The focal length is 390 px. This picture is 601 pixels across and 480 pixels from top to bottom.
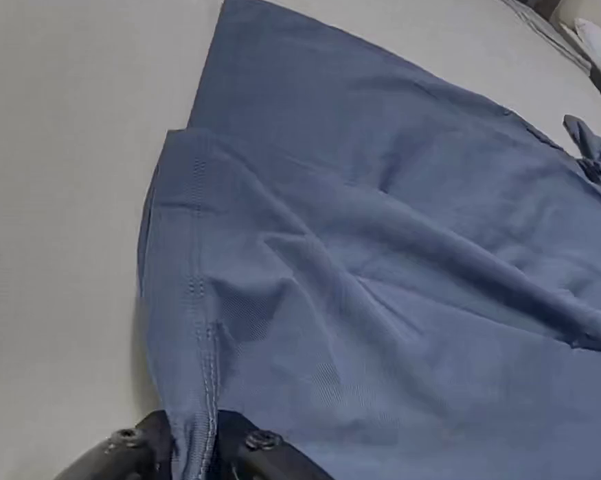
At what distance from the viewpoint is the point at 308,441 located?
14.2cm

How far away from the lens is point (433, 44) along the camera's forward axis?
39.5 cm

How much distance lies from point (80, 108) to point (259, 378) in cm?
15.9

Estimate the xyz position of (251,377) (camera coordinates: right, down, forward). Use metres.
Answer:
(-0.017, 0.052, 0.142)

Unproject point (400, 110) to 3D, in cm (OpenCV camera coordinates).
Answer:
(7.4, -9.1, 26.8)

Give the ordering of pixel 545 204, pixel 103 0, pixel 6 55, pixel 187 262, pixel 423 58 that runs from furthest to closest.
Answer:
pixel 423 58 → pixel 545 204 → pixel 103 0 → pixel 6 55 → pixel 187 262

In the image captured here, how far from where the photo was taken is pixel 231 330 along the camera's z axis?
0.145m

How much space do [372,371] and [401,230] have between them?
75mm

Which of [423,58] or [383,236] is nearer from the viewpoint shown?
[383,236]

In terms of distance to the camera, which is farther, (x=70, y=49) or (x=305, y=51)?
(x=305, y=51)

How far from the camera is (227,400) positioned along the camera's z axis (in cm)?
13.5

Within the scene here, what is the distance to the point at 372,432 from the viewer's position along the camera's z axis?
15.4cm

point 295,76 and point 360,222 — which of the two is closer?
point 360,222

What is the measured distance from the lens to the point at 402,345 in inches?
6.82

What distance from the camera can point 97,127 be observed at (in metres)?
0.169

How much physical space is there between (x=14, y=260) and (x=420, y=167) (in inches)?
9.11

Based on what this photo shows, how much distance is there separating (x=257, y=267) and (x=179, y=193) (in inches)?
1.92

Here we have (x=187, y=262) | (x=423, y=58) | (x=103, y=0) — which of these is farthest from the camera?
(x=423, y=58)

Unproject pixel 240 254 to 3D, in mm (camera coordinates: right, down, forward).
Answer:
(-25, 6, 162)

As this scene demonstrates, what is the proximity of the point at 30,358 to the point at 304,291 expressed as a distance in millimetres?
112

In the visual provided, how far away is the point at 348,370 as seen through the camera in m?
0.159

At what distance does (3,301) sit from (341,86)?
0.236 meters

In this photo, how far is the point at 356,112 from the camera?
247mm
